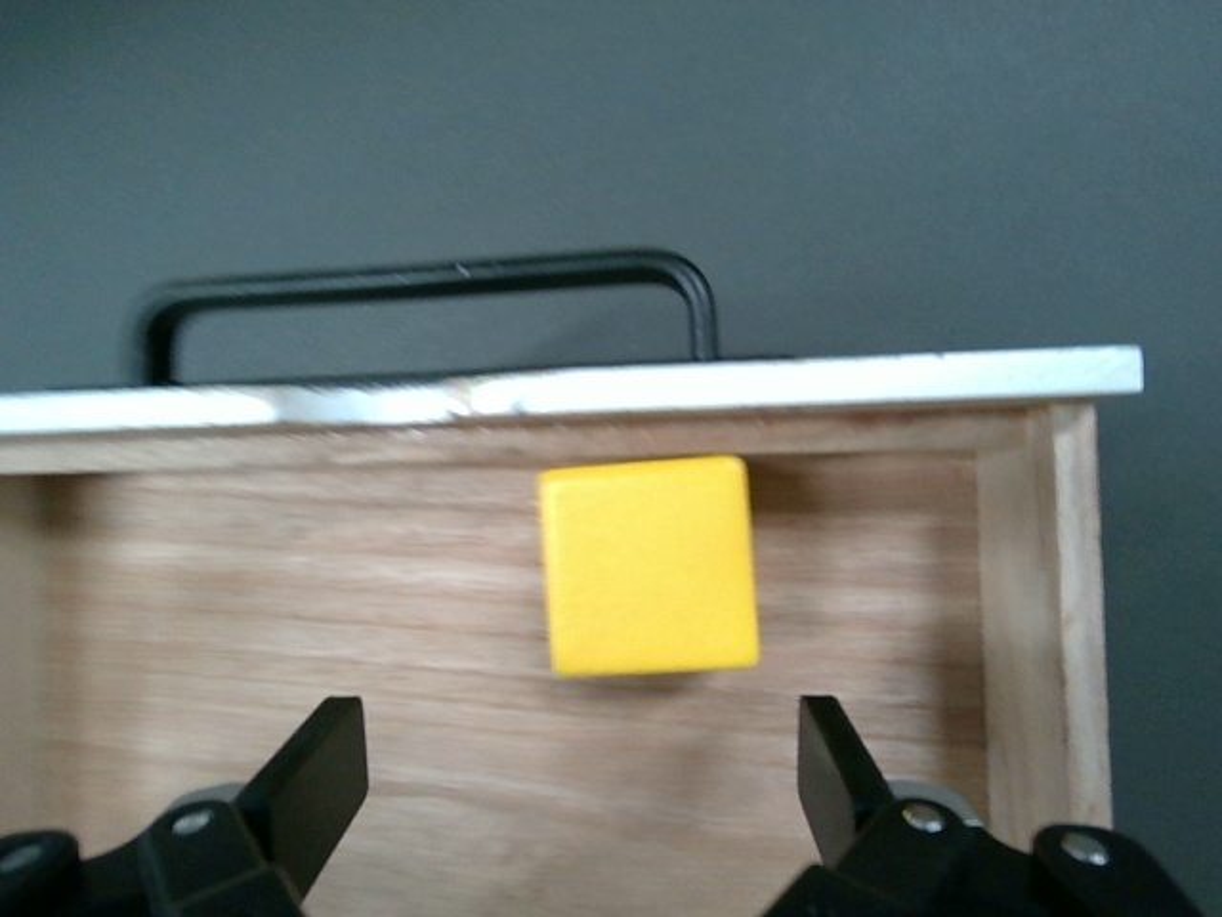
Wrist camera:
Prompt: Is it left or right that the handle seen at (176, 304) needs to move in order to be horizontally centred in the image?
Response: right

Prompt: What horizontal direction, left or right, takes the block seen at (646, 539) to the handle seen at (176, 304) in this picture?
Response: left

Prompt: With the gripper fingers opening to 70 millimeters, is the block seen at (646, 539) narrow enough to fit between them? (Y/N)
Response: Y

